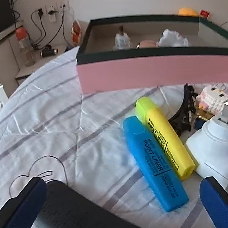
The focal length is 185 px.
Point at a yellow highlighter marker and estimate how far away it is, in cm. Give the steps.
Pixel: (164, 137)
Opposite edges: (158, 142), (174, 130)
Size in the image = √((174 - 158)² + (142 - 130)²) = 20 px
Real size ≈ 1.8 cm
Depth = focal length × real size / size in the image = 185 × 1.8 / 20 = 16.6 cm
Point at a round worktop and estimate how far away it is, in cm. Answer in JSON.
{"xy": [54, 131], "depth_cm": 20.1}
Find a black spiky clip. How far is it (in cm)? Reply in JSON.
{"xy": [185, 110], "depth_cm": 19.8}
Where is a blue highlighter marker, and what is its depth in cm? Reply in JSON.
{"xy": [154, 164], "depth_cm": 14.6}
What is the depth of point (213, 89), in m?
0.200
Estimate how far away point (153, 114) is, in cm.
17.9
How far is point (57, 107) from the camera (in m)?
0.233
